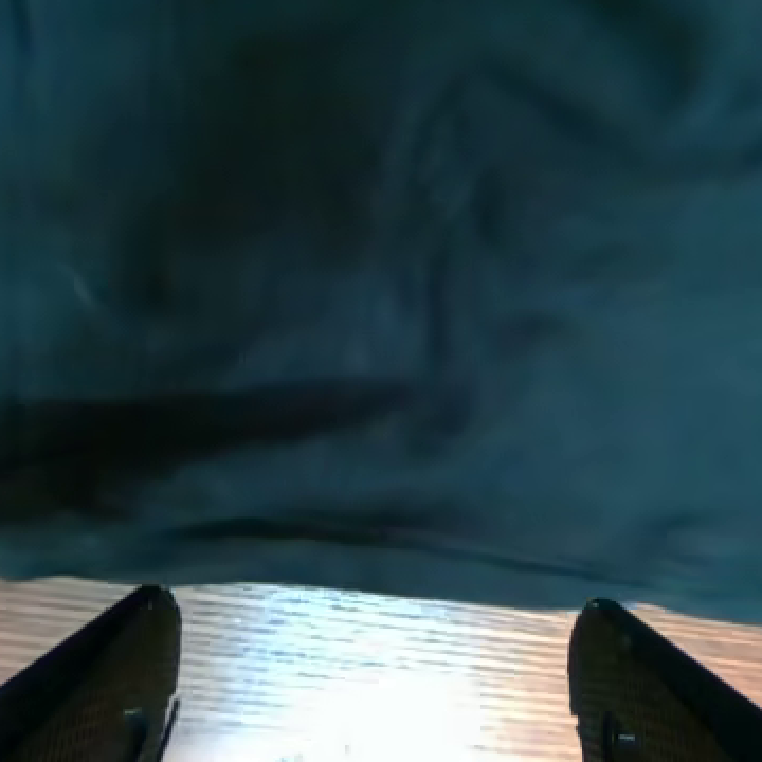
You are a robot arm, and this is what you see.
Prompt: Determine the vertical component, in the gripper camera image, of the shirt at 504,276's offset from the gripper's pointing line. [metres]
Response: 0.029 meters up

Prompt: Report the distance the shirt at 504,276 lies ahead of the fingertips along the gripper's heading. [metres]
Response: approximately 0.068 meters

Prompt: Give the horizontal offset in the image from the fingertips to the shirt at 504,276. [metres]
Response: 0.026 meters to the right

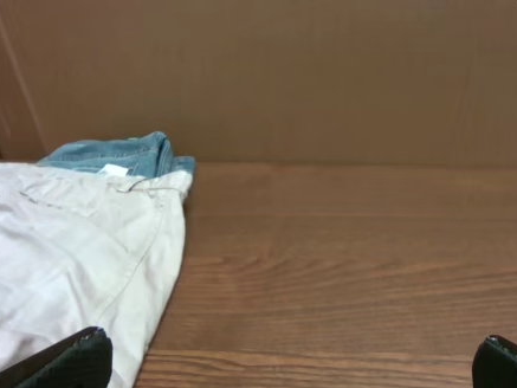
Prompt: Report the distance the beige shorts at 28,272 lies ahead of the fingertips along the gripper's heading. [metres]
Response: approximately 0.204 meters

Prompt: Give the horizontal offset in the image from the fingertips to the beige shorts at 28,272. [metres]
Response: 0.233 meters to the left

